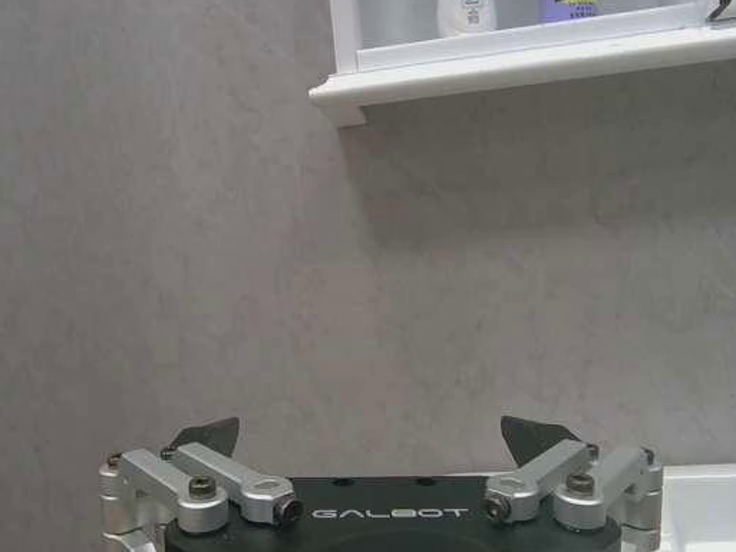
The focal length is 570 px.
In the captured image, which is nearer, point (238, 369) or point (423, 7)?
point (423, 7)

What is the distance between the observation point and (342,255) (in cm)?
56.7

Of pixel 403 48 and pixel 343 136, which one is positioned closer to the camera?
pixel 403 48

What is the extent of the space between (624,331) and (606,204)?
0.406ft

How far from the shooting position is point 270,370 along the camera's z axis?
58.9 cm

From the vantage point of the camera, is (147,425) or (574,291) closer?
(574,291)

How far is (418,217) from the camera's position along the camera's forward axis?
0.555m

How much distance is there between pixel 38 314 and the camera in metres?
0.609

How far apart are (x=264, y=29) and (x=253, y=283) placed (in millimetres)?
250

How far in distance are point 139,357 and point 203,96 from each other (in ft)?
0.937

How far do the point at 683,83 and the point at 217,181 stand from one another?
44.5cm

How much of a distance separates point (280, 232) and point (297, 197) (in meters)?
0.040

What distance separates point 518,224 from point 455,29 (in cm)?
18.7

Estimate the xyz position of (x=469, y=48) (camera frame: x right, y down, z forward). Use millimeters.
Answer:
(77, -173, 437)

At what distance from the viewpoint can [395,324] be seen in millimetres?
570

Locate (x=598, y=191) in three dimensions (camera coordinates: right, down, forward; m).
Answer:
(0.215, -0.079, 0.536)

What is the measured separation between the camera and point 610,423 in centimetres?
55.9

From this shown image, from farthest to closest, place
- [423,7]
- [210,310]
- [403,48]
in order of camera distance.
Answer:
1. [210,310]
2. [423,7]
3. [403,48]

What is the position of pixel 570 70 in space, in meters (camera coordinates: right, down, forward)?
(0.148, -0.150, 0.422)

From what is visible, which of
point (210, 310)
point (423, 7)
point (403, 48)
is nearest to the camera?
point (403, 48)

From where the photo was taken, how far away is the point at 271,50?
55.2 cm

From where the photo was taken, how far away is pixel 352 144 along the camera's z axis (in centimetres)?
55.4

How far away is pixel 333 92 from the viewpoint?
1.408 ft
